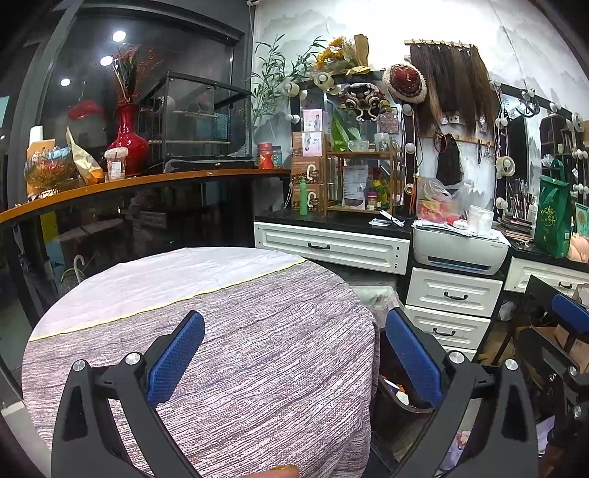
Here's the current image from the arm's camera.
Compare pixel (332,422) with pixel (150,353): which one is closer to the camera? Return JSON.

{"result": "pixel (150,353)"}

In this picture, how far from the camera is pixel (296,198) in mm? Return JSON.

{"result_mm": 1341}

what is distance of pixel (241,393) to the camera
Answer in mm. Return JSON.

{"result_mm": 223}

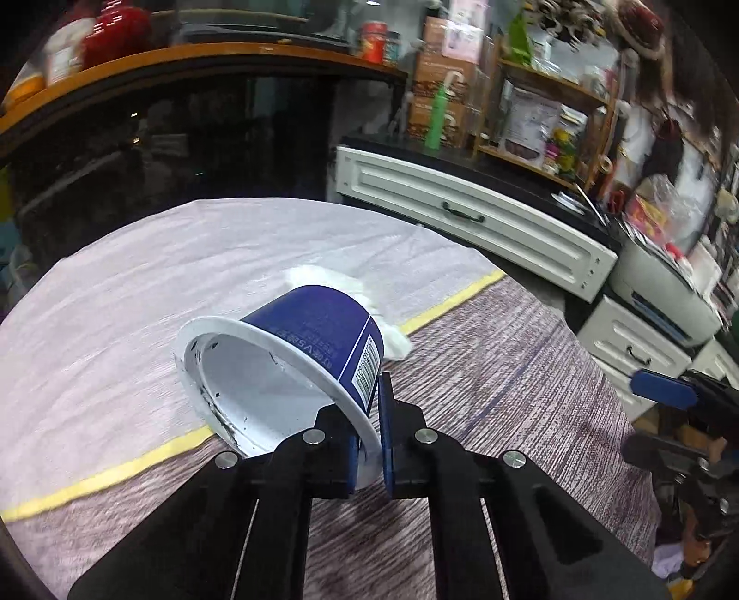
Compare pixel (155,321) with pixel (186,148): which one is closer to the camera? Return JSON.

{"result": "pixel (155,321)"}

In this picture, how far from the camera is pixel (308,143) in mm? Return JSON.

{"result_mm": 1164}

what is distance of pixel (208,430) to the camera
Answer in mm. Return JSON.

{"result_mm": 143}

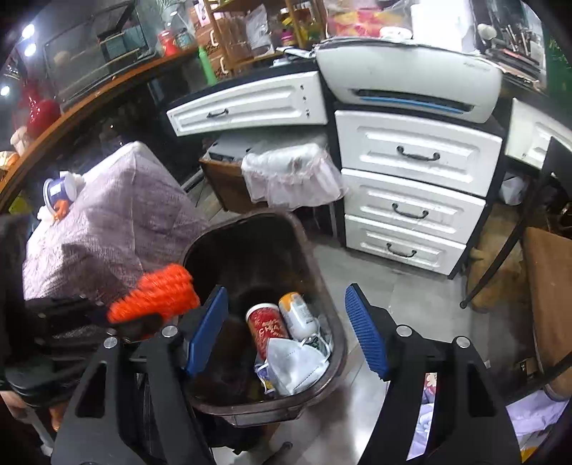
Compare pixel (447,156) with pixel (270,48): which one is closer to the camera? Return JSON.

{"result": "pixel (447,156)"}

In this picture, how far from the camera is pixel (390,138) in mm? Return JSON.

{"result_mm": 464}

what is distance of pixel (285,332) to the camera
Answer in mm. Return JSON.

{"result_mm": 445}

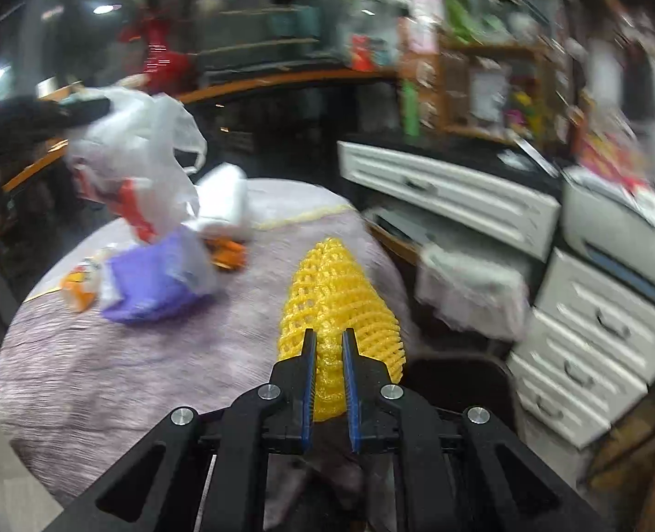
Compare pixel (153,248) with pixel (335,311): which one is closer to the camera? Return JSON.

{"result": "pixel (335,311)"}

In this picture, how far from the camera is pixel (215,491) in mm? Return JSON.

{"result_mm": 41}

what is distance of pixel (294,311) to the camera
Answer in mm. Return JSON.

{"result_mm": 142}

